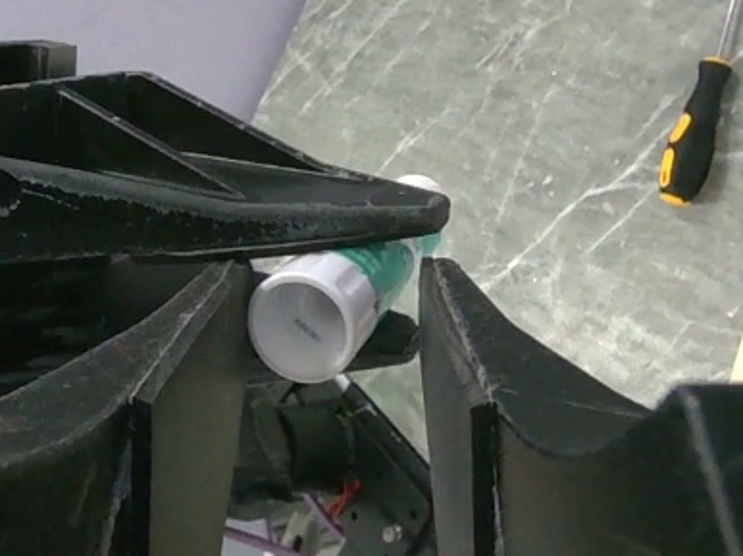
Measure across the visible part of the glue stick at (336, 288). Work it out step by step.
Actual size ≈ 1.7 cm
Edge pixels: (296, 258), (376, 318)
Size in pixels = √((376 - 296)² + (318 - 258)²) = 100 px
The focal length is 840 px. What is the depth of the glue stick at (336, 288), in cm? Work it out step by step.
Depth = focal length × actual size / size in pixels = 840 × 1.7 / 100 = 14.3 cm
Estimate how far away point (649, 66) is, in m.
0.51
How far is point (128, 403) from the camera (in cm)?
8.1
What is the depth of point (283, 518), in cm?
64.4
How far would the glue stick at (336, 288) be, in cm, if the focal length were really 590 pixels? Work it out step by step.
Depth = focal length × actual size / size in pixels = 590 × 1.7 / 100 = 10.0 cm
